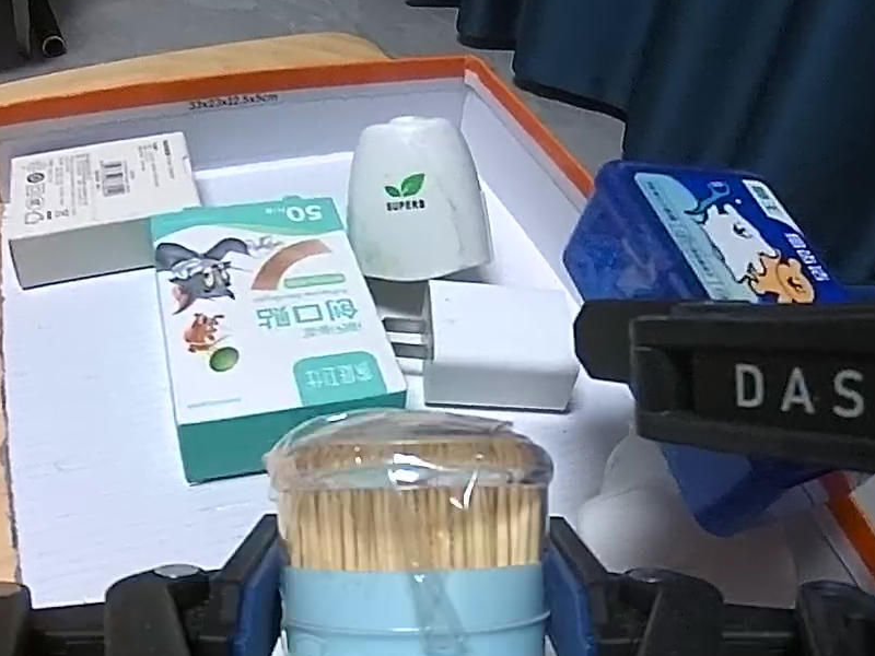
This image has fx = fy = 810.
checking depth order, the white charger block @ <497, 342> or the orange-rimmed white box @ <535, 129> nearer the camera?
Between the white charger block @ <497, 342> and the orange-rimmed white box @ <535, 129>, the one closer to the camera is the white charger block.
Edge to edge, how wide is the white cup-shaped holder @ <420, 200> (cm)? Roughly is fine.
The white cup-shaped holder @ <420, 200> is roughly 5 centimeters across.
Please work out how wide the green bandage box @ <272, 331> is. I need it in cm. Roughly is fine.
The real-world width of the green bandage box @ <272, 331> is close to 7 centimeters.
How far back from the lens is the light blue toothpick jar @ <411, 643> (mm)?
The range from the camera to the light blue toothpick jar @ <411, 643> is 110 millimeters.
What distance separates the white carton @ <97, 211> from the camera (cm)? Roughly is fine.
From where the picture was taken, the white carton @ <97, 211> is about 28 centimeters away.
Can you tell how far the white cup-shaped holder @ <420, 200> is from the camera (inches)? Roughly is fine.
The range from the camera to the white cup-shaped holder @ <420, 200> is 11 inches.
